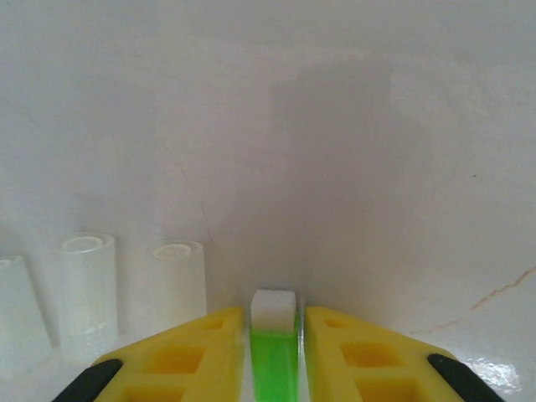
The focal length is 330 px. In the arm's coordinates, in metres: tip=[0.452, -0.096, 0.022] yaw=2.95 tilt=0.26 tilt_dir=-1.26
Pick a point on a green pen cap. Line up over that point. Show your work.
Green pen cap: at (274, 361)
Spot straight below the gripper: (273, 323)
Error right in the picture ≈ 0.001 m
Error up in the picture ≈ -0.005 m
Picture right, in the arm's axes = (cos(yaw), sin(yaw)) = (cos(2.95), sin(2.95)) = (-0.982, 0.190)
Picture up, in the arm's axes = (-sin(yaw), cos(yaw)) = (-0.190, -0.982)
Move = error right * picture right + error up * picture up = 0.001 * (-0.982, 0.190) + (-0.005) * (-0.190, -0.982) = (0.000, 0.005) m
Target = tip + move = (0.452, -0.096) + (0.000, 0.005) = (0.452, -0.091) m
Distance to move = sqrt(0.000^2 + 0.005^2) = 0.005 m
Lined up to begin with (within 0.02 m)? 0.005 < 0.02, so yes
